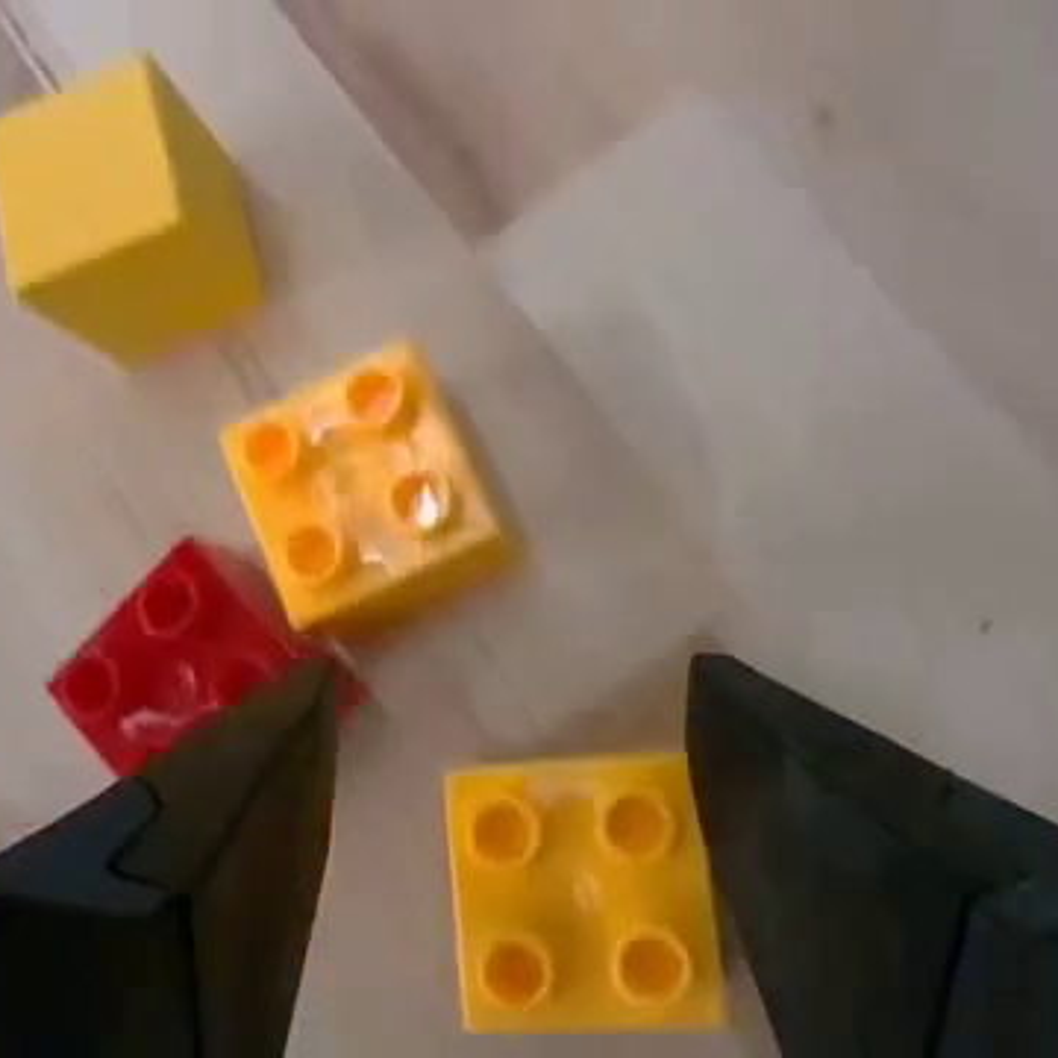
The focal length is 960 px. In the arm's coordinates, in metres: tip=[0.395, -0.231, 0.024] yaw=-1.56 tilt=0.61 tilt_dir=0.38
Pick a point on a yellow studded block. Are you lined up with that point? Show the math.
Yellow studded block: pixel (580, 891)
Where the gripper would land, going straight down: (558, 712)
Gap right in the picture ~ 0.005 m
Gap up in the picture ~ -0.022 m
Picture right, in the arm's axes = (cos(yaw), sin(yaw)) = (cos(-1.56), sin(-1.56)) = (0.011, -1.000)
Picture up, in the arm's axes = (-sin(yaw), cos(yaw)) = (1.000, 0.011)
Move = gap right * picture right + gap up * picture up = 0.005 * (0.011, -1.000) + (-0.022) * (1.000, 0.011) = (-0.022, -0.005) m
New position = tip + move = (0.395, -0.231) + (-0.022, -0.005) = (0.373, -0.236) m
Distance to move = sqrt((-0.022)**2 + (-0.005)**2) = 0.023 m
Lined up (within 0.02 m)? 0.023 >= 0.02, so no
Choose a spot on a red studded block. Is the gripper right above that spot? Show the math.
Red studded block: pixel (171, 662)
Where the gripper would land, going straight down: (558, 712)
Gap right in the picture ~ -0.051 m
Gap up in the picture ~ 0.007 m
Picture right, in the arm's axes = (cos(yaw), sin(yaw)) = (cos(-1.56), sin(-1.56)) = (0.011, -1.000)
Picture up, in the arm's axes = (-sin(yaw), cos(yaw)) = (1.000, 0.011)
Move = gap right * picture right + gap up * picture up = -0.051 * (0.011, -1.000) + 0.007 * (1.000, 0.011) = (0.006, 0.051) m
New position = tip + move = (0.395, -0.231) + (0.006, 0.051) = (0.401, -0.180) m
Distance to move = sqrt(0.006**2 + 0.051**2) = 0.051 m
Lined up (within 0.02 m)? 0.051 >= 0.02, so no
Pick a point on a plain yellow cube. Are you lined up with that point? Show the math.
Plain yellow cube: pixel (119, 201)
Where the gripper would land, going straight down: (558, 712)
Gap right in the picture ~ -0.058 m
Gap up in the picture ~ 0.073 m
Picture right, in the arm's axes = (cos(yaw), sin(yaw)) = (cos(-1.56), sin(-1.56)) = (0.011, -1.000)
Picture up, in the arm's axes = (-sin(yaw), cos(yaw)) = (1.000, 0.011)
Move = gap right * picture right + gap up * picture up = -0.058 * (0.011, -1.000) + 0.073 * (1.000, 0.011) = (0.072, 0.059) m
New position = tip + move = (0.395, -0.231) + (0.072, 0.059) = (0.467, -0.172) m
Distance to move = sqrt(0.072**2 + 0.059**2) = 0.093 m
Lined up (within 0.02 m)? 0.093 >= 0.02, so no
